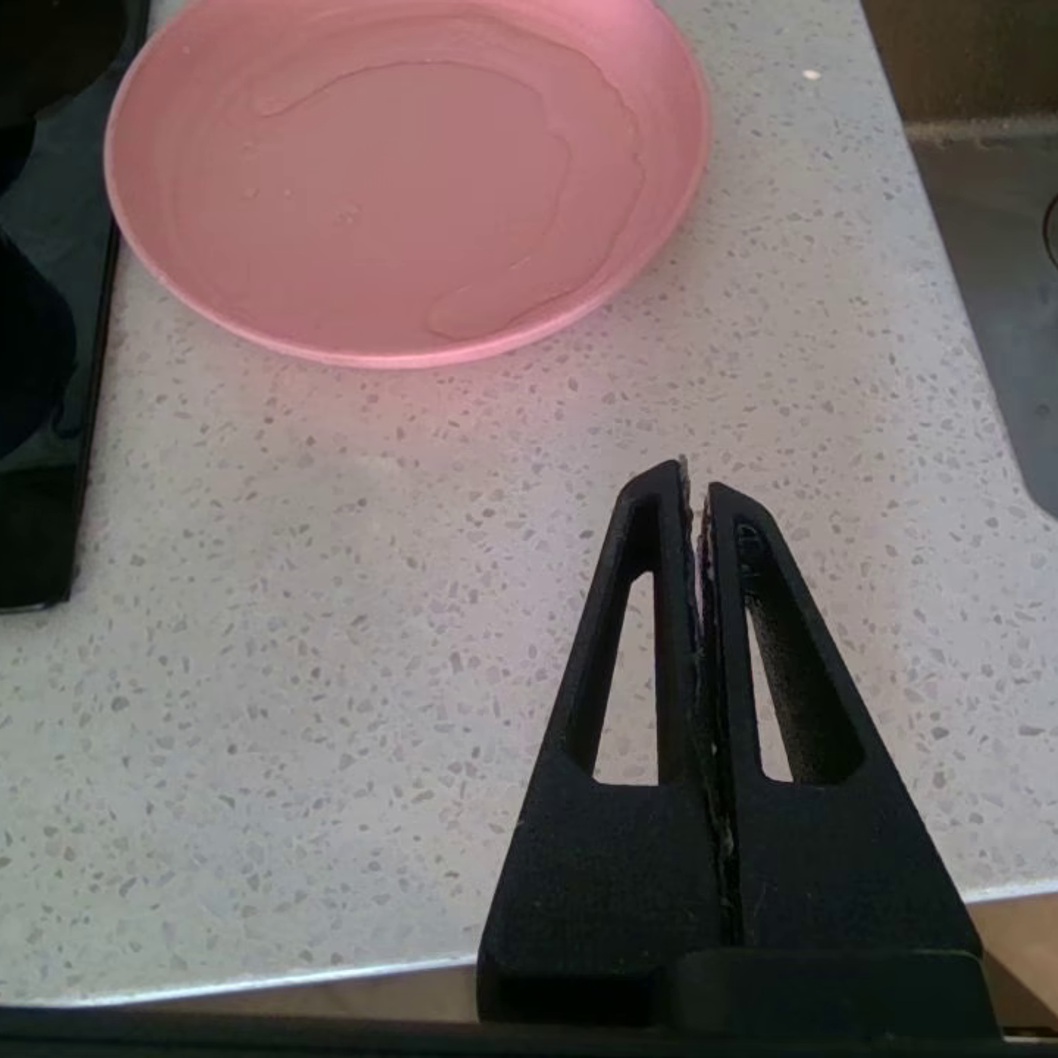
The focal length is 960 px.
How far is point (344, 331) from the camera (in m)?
0.31
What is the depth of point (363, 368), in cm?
31.9
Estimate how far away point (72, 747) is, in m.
0.26
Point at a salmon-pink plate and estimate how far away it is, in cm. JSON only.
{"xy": [406, 171], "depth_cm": 35.2}
